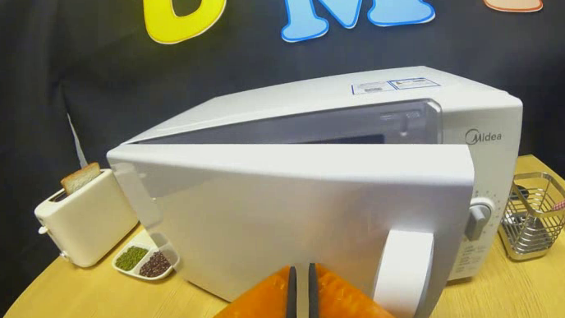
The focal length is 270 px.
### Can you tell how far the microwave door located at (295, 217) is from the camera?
About 13.6 centimeters

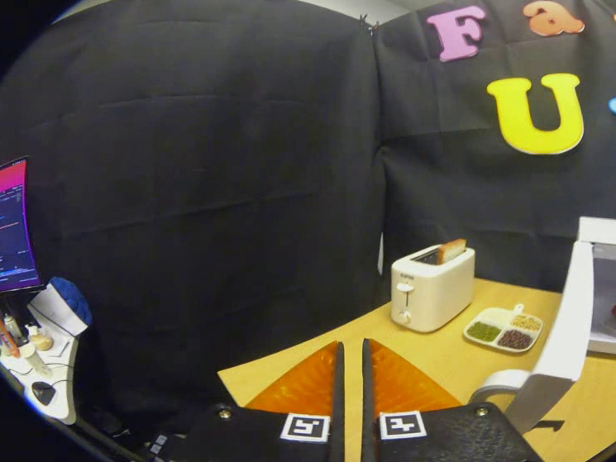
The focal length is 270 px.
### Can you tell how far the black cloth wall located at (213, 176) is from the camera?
About 72.5 centimeters

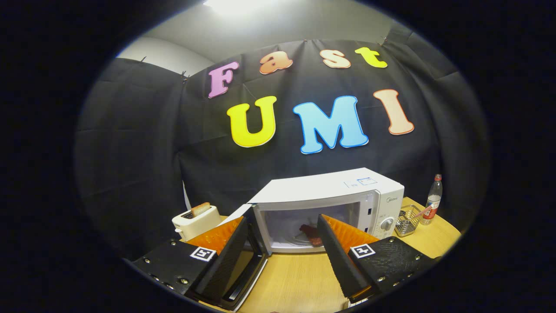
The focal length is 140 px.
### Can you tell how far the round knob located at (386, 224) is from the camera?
About 24.8 centimeters

